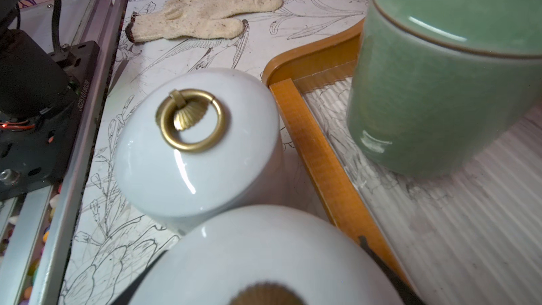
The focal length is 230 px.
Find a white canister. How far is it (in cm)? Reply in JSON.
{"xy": [180, 181], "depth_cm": 8.1}
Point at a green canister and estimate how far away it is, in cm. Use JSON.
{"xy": [478, 29], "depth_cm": 7.3}
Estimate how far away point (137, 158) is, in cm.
8.9
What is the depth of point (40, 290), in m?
0.146
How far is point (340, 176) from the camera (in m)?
0.137
